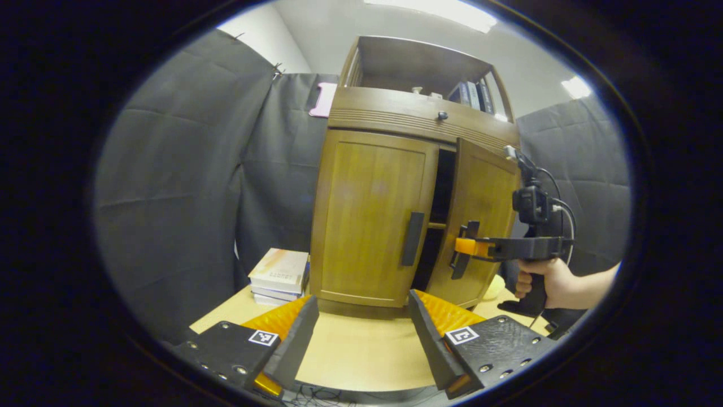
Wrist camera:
distance from camera to the shoe cabinet at pixel 415,186 (cm) ... 30.3
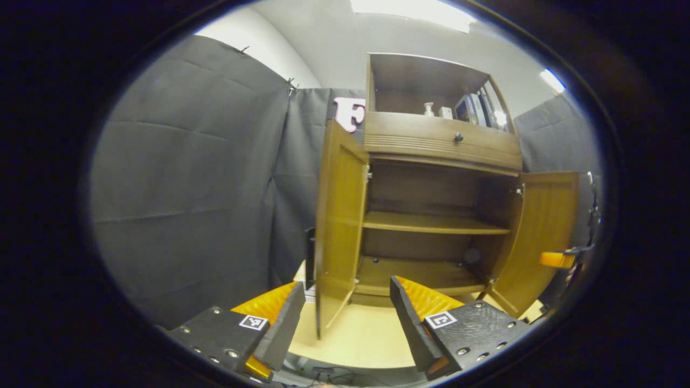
distance from camera to the small bottle at pixel 429,109 (cm) ... 64.3
